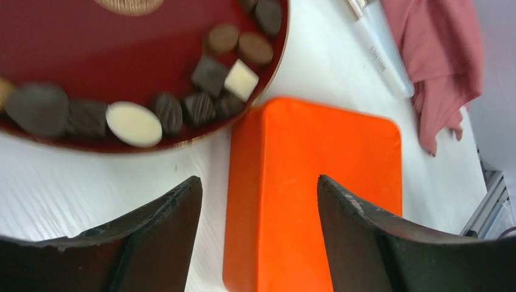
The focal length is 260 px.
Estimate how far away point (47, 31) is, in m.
0.18
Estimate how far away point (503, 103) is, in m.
0.56
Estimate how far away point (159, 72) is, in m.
0.22
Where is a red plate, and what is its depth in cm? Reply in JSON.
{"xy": [117, 57], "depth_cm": 20.4}
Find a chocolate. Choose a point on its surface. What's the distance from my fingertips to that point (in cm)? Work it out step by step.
Where the fingertips would meet: at (258, 179), depth ≈ 14.9 cm
Chocolate: at (36, 104), depth ≈ 16.5 cm
Ahead = object depth - fingertip depth = 16.5 - 14.9 = 1.6 cm
Right of the fingertips ≈ -14.1 cm
Down from the fingertips ≈ -4.5 cm
Straight-line distance = √(ahead² + right² + down²) = √(1.6² + (-14.1)² + (-4.5)²) = 14.9 cm
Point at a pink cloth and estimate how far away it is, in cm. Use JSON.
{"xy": [434, 24], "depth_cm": 37.4}
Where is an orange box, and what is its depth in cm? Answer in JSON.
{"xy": [300, 140], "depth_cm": 22.3}
